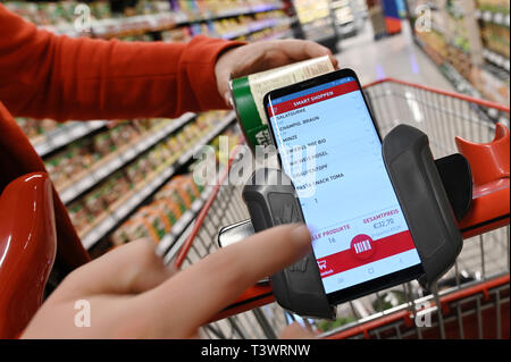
- Give me the direct distance from the phone mount clamp near (417, 202) to the smartphone near (343, 185).
- 5.0 centimeters
- Find the real distance, not the image one, between point (399, 204) and point (427, 225).
- 2.3 centimeters
- What's the camera's distance to the phone mount clamp?
- 40.8 centimeters
- What is the distance between point (403, 244) and point (412, 213), measured point to point?
- 2.2 centimeters
- What's the range from the camera to point (403, 244)?
- 41.3 centimeters
